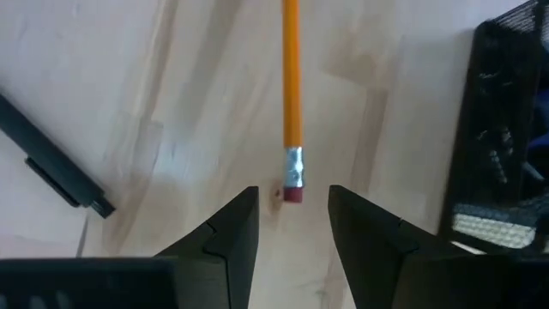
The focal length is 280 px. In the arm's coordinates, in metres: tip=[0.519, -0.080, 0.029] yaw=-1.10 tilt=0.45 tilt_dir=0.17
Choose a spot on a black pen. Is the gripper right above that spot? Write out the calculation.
Black pen: at (46, 161)
Where the gripper would land: (284, 194)
Error right in the image ≈ -0.105 m
Error up in the image ≈ 0.016 m
Image right, in the arm's axes = (cos(yaw), sin(yaw)) = (cos(-1.10), sin(-1.10)) = (0.454, -0.891)
Image up, in the arm's axes = (-sin(yaw), cos(yaw)) = (0.891, 0.454)
Move = error right * image right + error up * image up = -0.105 * (0.454, -0.891) + 0.016 * (0.891, 0.454) = (-0.033, 0.101) m
Target = tip + move = (0.519, -0.080) + (-0.033, 0.101) = (0.486, 0.021) m
Length of the move = sqrt((-0.033)^2 + 0.101^2) = 0.106 m
Lined up (within 0.02 m)? 0.106 >= 0.02, so no
